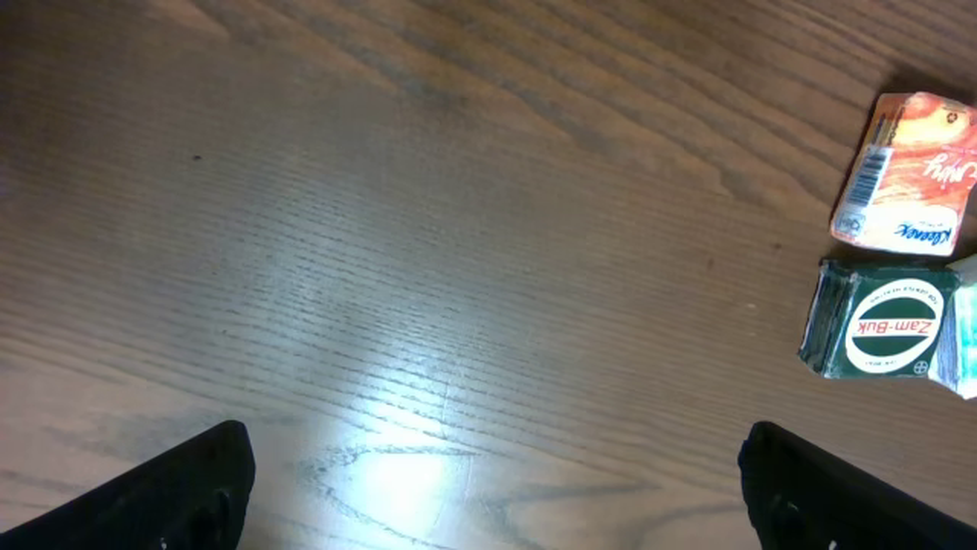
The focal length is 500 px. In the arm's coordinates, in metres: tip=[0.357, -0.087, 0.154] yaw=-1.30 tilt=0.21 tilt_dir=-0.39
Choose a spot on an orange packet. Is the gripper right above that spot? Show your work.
Orange packet: at (909, 193)
Going straight down, the gripper lands at: (448, 249)
Offset right in the image ≈ 0.221 m
Offset up in the image ≈ 0.031 m
Image right, in the arm's axes = (cos(yaw), sin(yaw)) = (cos(-1.30), sin(-1.30)) = (0.267, -0.964)
Image up, in the arm's axes = (-sin(yaw), cos(yaw)) = (0.964, 0.267)
Move = offset right × image right + offset up × image up = 0.221 × (0.267, -0.964) + 0.031 × (0.964, 0.267) = (0.089, -0.205) m
New position = tip + move = (0.357, -0.087) + (0.089, -0.205) = (0.446, -0.292) m
Distance to move = √(0.089² + (-0.205)²) = 0.223 m
Lined up (within 0.02 m)? 0.223 ≥ 0.02, so no
